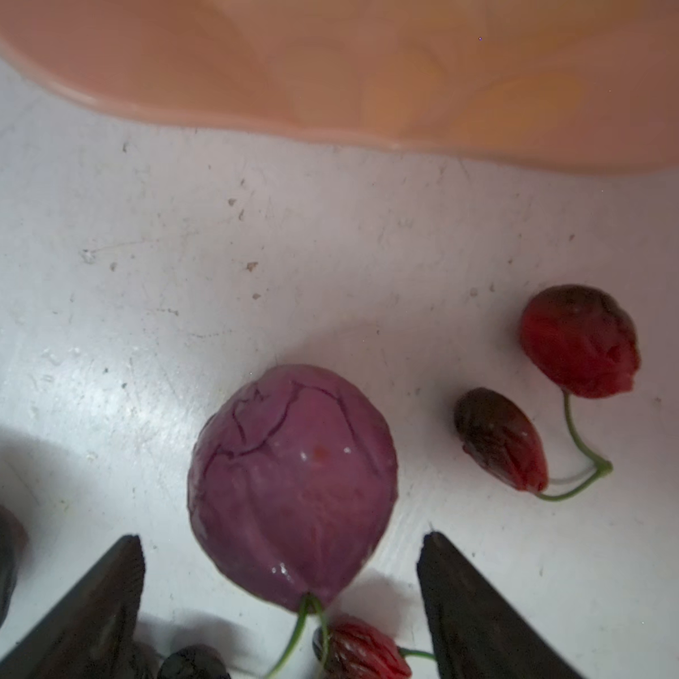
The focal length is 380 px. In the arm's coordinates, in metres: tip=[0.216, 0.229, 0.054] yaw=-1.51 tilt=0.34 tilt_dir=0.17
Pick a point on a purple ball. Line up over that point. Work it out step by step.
Purple ball: pixel (293, 470)
Spot straight below the gripper: (280, 555)
Error right in the picture ≈ 0.003 m
Error up in the picture ≈ 0.024 m
Picture right, in the arm's axes = (cos(yaw), sin(yaw)) = (cos(-1.51), sin(-1.51)) = (0.061, -0.998)
Picture up, in the arm's axes = (-sin(yaw), cos(yaw)) = (0.998, 0.061)
Move = error right × picture right + error up × picture up = 0.003 × (0.061, -0.998) + 0.024 × (0.998, 0.061) = (0.024, -0.002) m
Goal = tip + move = (0.216, 0.229) + (0.024, -0.002) = (0.240, 0.227) m
Length of the move = √(0.024² + (-0.002)²) = 0.024 m
Lined up before moving (within 0.02 m)? 0.024 ≥ 0.02, so no
